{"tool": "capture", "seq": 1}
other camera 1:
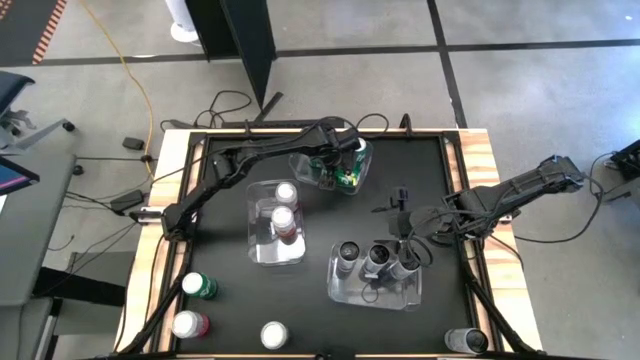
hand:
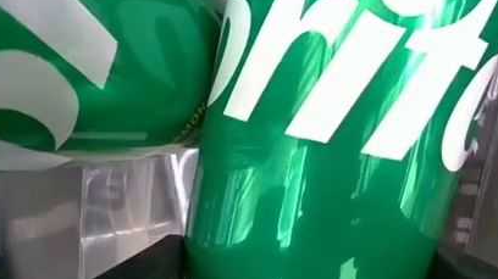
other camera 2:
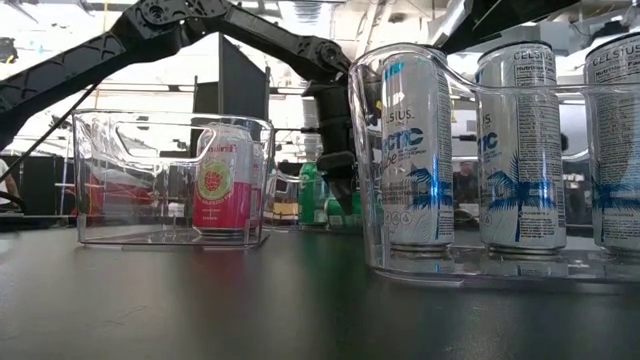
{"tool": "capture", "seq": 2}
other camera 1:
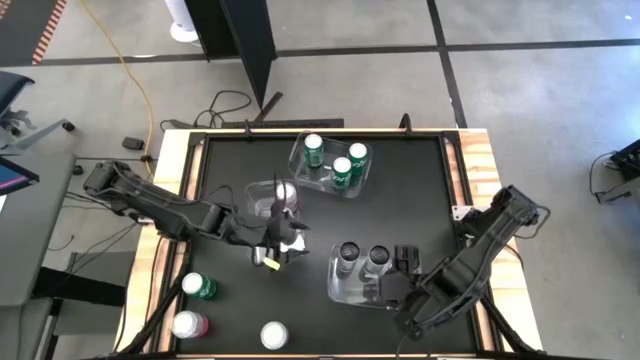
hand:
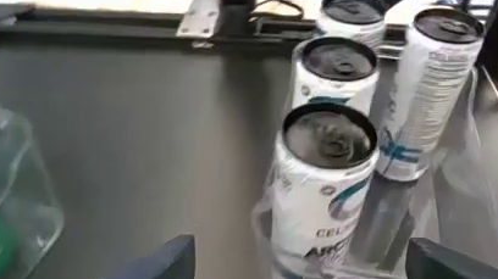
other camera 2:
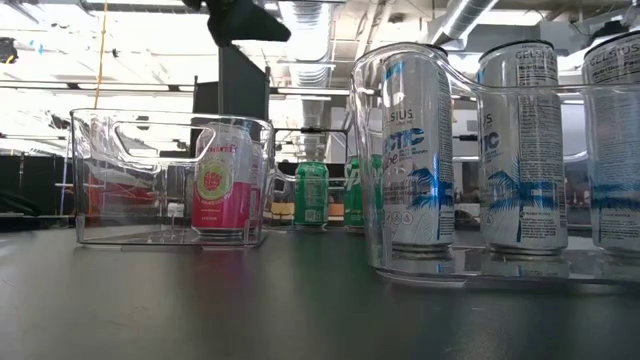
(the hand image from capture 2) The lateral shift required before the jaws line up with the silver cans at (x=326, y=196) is 0.9 inches right.
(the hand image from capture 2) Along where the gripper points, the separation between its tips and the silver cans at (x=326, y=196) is 4.1 inches.
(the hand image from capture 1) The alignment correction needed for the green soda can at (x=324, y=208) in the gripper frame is 0.1 inches right and 1.0 inches up.
